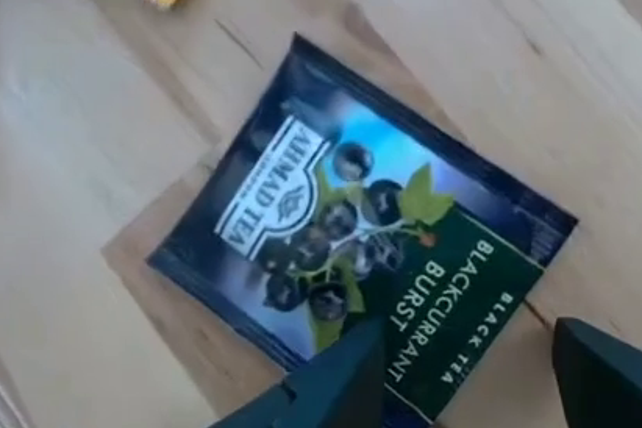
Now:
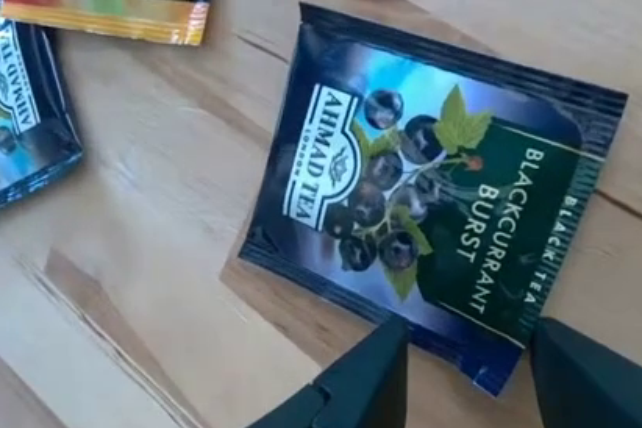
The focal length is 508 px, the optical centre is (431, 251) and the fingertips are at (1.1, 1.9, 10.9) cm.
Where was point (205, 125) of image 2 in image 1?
[141, 87]
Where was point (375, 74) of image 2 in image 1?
[352, 125]
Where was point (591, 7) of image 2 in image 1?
[555, 132]
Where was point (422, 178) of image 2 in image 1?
[373, 239]
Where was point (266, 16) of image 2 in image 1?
[251, 13]
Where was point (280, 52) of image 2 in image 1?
[256, 55]
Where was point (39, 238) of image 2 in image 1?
out of view
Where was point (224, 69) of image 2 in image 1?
[186, 42]
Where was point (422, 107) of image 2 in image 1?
[391, 172]
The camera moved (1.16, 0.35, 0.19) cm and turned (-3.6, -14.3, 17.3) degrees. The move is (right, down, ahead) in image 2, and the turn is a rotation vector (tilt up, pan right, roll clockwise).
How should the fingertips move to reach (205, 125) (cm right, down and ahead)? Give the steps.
Match in image 1: (141, 87)
Lens distortion: small
Corrected for the turn = (141, 87) rotated by (3.6, 14.3, -17.3) degrees = (251, 139)
Parallax in x = 251 − 205 = 46 px
Pixels from centre = 251 − 431 = -180 px
Depth = (focal length × move right − pixels from centre × move ahead) ÷ parallax = (508 × 1.16 − (-180) × 0.19) ÷ 46 = (589.28 − (-34.2)) ÷ 46 = 623.48 ÷ 46 = 13.6 cm
Right of the camera = (x − centre x) × depth ÷ focal length = (205 − 431) × 13.6 ÷ 508 = -6.1 cm
Down from the camera = (y − centre y) × depth ÷ focal length = (125 − 251) × 13.6 ÷ 508 = -3.4 cm
From the fingertips = (right, down, depth) − fingertips = (-6.1, -3.4, 13.6) − (1.1, 1.9, 10.9) = (-7.2, -5.3, 2.7) cm
Is that point where the fingertips would close? no
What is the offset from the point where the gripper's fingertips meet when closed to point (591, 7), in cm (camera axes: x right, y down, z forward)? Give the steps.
Match in image 1: (555, 132)
Lens distortion: small
Corrected for the turn = (555, 132) rotated by (3.6, 14.3, -17.3) degrees = (650, 30)
Parallax in x = 650 − 591 = 59 px
Pixels from centre = 650 − 431 = 219 px
Depth = (focal length × move right − pixels from centre × move ahead) ÷ parallax = (508 × 1.16 − 219 × 0.19) ÷ 59 = (589.28 − 41.61) ÷ 59 = 547.67 ÷ 59 = 9.3 cm
Right of the camera = (x − centre x) × depth ÷ focal length = (591 − 431) × 9.3 ÷ 508 = 2.9 cm
Down from the camera = (y − centre y) × depth ÷ focal length = (7 − 251) × 9.3 ÷ 508 = -4.5 cm
From the fingertips = (right, down, depth) − fingertips = (2.9, -4.5, 9.3) − (1.1, 1.9, 10.9) = (1.8, -6.4, -1.6) cm
Is that point where the fingertips would close? no
